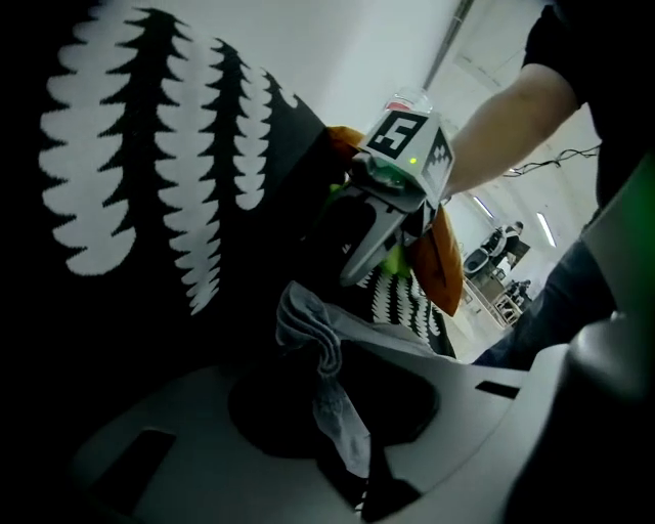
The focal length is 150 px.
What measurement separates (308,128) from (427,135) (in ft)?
0.667

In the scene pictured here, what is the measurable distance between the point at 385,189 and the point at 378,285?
27.6 centimetres

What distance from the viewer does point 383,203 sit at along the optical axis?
0.481 ft

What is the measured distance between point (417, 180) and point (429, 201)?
0.114 ft

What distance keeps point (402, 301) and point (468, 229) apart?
4.227m

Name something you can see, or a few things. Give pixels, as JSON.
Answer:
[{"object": "shorts", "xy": [304, 317]}]

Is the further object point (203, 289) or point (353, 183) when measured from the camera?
point (353, 183)

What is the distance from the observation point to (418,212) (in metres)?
0.142

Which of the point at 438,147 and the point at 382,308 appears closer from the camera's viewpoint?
the point at 438,147

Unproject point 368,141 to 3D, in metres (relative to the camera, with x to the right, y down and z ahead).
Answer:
(0.044, -0.132, 0.139)

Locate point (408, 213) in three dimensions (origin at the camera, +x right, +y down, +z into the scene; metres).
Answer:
(0.075, -0.046, 0.130)

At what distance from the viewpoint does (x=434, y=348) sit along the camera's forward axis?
0.292 metres

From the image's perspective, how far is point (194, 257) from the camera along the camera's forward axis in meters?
0.111

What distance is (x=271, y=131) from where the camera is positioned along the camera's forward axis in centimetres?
13.9

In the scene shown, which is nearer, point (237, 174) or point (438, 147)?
point (438, 147)

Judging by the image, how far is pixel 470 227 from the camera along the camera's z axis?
115.22 inches

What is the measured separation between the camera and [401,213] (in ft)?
0.441

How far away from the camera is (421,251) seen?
0.325 meters
